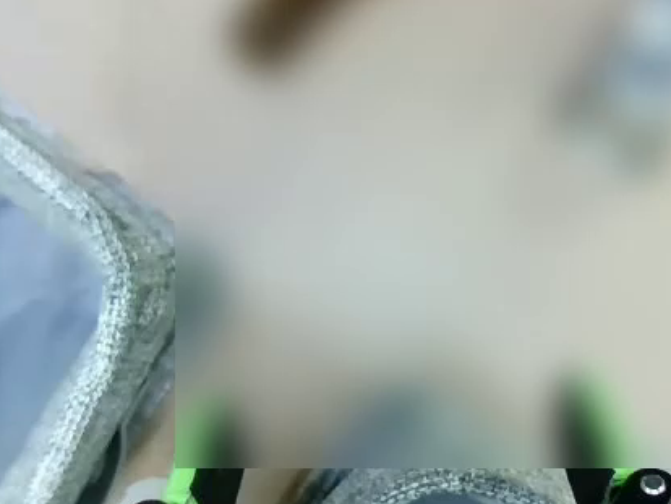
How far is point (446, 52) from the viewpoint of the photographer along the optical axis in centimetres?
26.7

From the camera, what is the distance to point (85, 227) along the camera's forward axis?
0.455 feet

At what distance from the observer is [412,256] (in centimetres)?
25.5

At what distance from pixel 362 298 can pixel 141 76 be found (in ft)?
0.47

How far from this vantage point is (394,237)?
0.26 meters

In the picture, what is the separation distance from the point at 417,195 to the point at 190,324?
0.371 feet

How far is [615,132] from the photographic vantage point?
26.7 centimetres

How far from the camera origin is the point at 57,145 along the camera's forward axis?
251mm

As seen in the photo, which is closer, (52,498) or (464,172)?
(52,498)

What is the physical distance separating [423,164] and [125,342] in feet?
0.53

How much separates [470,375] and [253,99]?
156 millimetres

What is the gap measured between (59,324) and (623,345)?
0.841 ft

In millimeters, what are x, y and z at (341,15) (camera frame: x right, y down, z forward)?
(2, -113, 267)

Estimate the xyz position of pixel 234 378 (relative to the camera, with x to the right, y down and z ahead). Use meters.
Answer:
(-0.043, 0.053, 0.244)

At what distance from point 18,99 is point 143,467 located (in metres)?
0.18

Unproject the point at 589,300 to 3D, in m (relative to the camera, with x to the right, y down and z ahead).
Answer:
(0.118, 0.022, 0.257)

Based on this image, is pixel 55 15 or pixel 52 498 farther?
pixel 55 15

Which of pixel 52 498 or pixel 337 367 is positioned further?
pixel 337 367

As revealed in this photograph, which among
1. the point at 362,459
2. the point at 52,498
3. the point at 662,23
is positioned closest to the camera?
the point at 52,498

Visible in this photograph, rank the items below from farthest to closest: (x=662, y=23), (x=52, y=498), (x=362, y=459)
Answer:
(x=662, y=23), (x=362, y=459), (x=52, y=498)

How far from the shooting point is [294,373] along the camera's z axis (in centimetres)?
24.6

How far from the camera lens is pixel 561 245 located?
259 mm

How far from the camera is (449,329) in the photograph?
0.826ft
